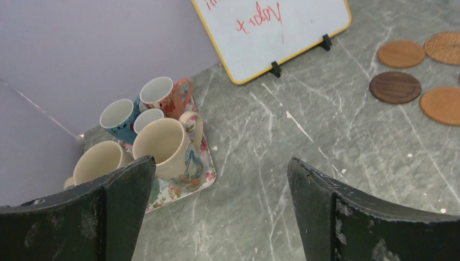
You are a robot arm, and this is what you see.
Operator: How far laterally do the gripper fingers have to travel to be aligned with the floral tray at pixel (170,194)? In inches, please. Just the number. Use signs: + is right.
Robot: -4.6
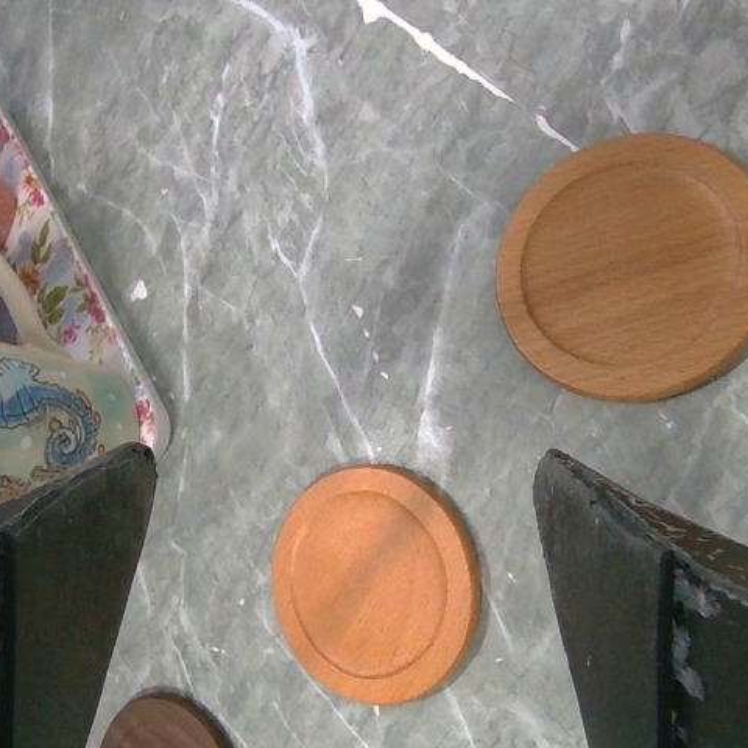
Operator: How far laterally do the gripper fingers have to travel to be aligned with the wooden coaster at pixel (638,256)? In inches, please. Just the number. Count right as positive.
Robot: 3.7
